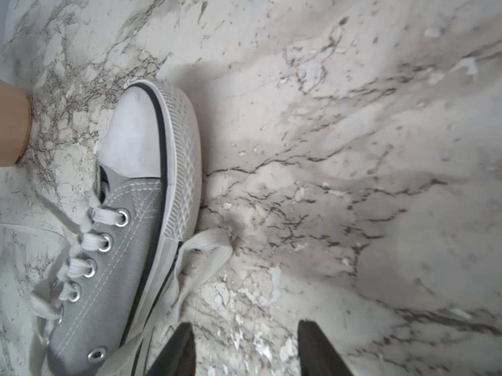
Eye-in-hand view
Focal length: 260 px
How far forward must the end effector still travel before its fingertips draw even with the sneaker? Tell me briefly.
Approximately 1.6 inches.

How far above or below the gripper's pointing line does the sole sit in the in-hand camera? Tell me briefly.
You need 1.4 inches up.

Give me the depth of the sole. Tell me briefly.
5.7 inches or so.

what's the side-to-side gap from the fingers to the sole
Tell me briefly.
It comes to 1.4 inches to the left.

How much left-right adjustment before the fingers are lined up with the sneaker? Tell me briefly.
About 2.9 inches to the left.

